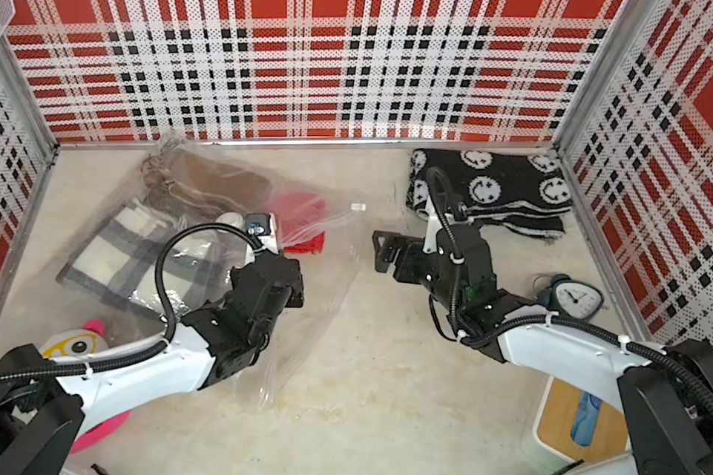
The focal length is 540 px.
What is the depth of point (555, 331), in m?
0.583
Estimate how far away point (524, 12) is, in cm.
103.3
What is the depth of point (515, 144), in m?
1.270
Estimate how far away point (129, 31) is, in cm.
105.3
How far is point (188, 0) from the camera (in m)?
1.005
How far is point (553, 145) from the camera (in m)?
1.269
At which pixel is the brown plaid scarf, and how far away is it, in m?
(174, 176), 1.098 m
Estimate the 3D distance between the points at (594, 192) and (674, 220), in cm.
24.6
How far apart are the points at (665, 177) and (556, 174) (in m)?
0.184
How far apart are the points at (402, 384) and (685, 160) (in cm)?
59.7
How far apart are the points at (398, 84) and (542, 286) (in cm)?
50.4
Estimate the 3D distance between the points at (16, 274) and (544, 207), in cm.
101.2
